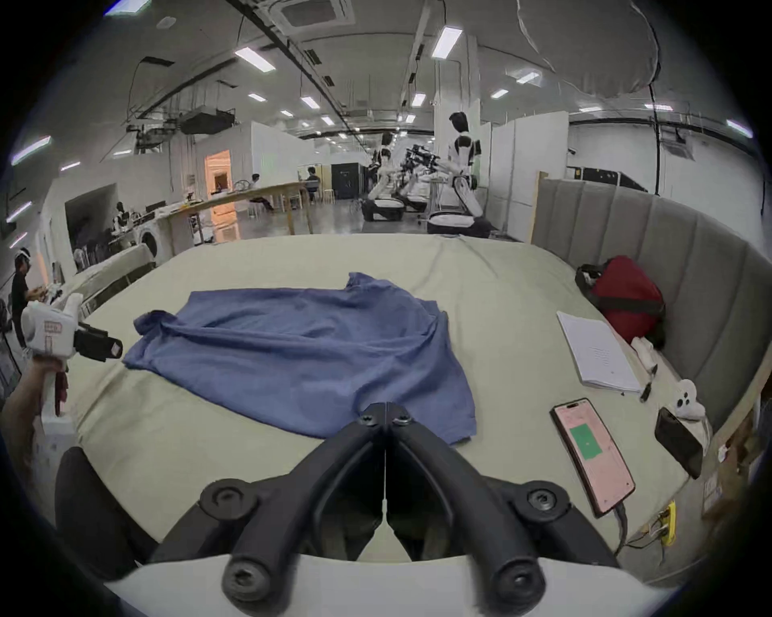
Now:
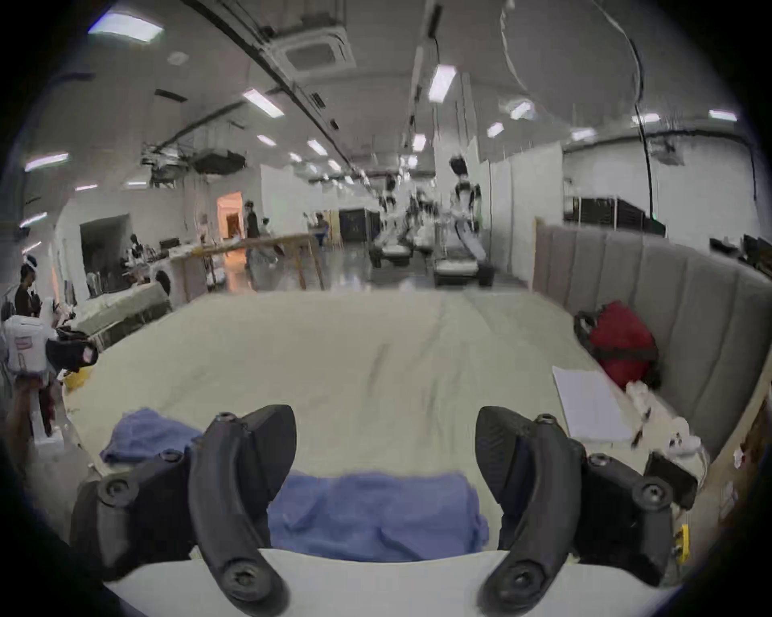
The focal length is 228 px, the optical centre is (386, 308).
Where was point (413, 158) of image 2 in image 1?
[411, 116]
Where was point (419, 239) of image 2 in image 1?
[414, 195]
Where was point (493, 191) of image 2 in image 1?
[493, 153]
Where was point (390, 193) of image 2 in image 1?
[385, 147]
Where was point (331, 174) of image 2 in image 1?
[324, 131]
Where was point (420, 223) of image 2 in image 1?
[416, 179]
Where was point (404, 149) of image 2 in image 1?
[402, 107]
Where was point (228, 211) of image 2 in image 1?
[216, 170]
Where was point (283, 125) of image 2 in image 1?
[275, 82]
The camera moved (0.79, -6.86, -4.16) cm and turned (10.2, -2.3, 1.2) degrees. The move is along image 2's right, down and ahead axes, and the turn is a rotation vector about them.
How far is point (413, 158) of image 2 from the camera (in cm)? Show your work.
In image 1: (411, 116)
Lens distortion: too large to triangulate
Depth by eye ≈ 680.4 cm
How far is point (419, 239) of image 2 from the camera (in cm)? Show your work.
In image 1: (414, 195)
Lens distortion: too large to triangulate
Depth by eye ≈ 478.3 cm
